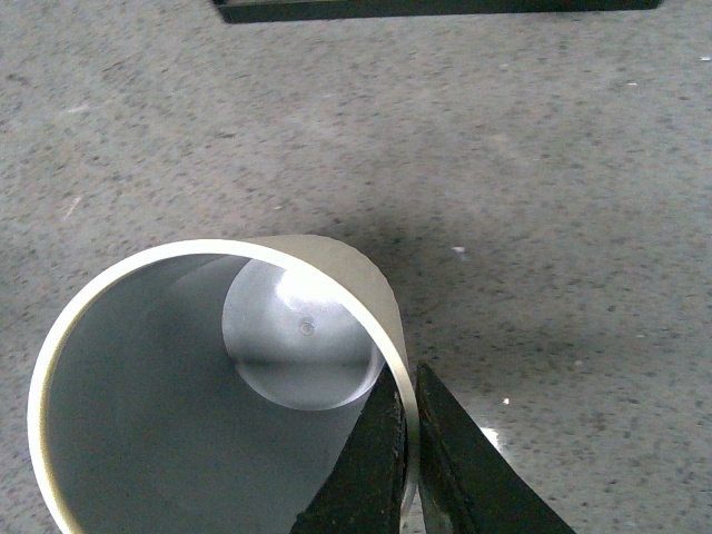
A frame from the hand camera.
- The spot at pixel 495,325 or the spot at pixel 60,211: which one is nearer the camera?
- I'd say the spot at pixel 495,325.
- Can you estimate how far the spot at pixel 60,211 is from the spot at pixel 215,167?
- The distance is about 3.5 inches.
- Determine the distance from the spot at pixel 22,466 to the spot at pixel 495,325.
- Straight line: 9.7 inches.
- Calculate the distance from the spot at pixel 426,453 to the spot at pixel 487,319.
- The distance is about 5.2 inches.
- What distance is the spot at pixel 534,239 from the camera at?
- 8.0 inches.
